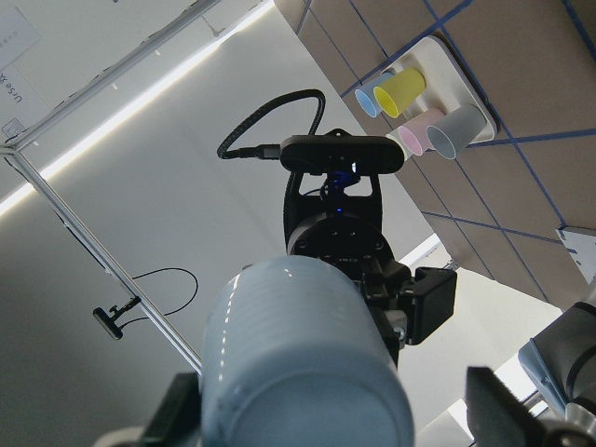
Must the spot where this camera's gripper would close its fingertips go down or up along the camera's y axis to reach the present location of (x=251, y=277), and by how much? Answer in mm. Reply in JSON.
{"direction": "up", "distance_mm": 37}

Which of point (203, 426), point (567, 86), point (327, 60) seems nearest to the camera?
point (203, 426)

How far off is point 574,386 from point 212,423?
671 millimetres

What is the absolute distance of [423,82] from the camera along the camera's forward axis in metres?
0.870

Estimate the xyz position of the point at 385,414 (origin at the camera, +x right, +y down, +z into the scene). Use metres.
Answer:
(0.024, 0.053, 0.120)

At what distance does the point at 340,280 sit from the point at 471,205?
1.011 meters

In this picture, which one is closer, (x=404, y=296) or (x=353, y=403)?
(x=353, y=403)

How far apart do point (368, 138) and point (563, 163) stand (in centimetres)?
51.6

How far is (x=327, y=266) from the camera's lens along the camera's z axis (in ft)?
0.576

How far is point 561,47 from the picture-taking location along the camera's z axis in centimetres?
53.2

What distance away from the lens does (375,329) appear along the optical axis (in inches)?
5.84

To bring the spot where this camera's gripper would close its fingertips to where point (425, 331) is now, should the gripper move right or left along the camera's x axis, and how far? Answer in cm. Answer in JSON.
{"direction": "right", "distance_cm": 5.6}

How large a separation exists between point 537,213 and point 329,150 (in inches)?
27.14

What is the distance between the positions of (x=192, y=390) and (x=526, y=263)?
1.065m

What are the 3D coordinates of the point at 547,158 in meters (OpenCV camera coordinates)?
(0.402, -0.106, 0.704)

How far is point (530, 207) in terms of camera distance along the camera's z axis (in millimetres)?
846

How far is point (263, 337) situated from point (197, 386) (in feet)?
0.115

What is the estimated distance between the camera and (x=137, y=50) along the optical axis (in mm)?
1318

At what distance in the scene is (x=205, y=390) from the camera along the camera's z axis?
0.416 ft

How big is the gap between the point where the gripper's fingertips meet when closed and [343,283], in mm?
35

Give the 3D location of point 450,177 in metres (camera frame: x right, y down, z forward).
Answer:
(0.377, -0.116, 1.086)

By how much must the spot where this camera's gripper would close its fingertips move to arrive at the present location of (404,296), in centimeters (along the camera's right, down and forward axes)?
(4.5, -1.8, 7.3)

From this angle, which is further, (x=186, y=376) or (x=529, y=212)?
(x=529, y=212)

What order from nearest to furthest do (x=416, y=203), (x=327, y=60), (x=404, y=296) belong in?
(x=404, y=296) < (x=327, y=60) < (x=416, y=203)

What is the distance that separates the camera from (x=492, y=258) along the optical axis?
3.962ft

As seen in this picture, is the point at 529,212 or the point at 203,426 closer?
the point at 203,426

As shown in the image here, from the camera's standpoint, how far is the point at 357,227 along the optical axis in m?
0.295
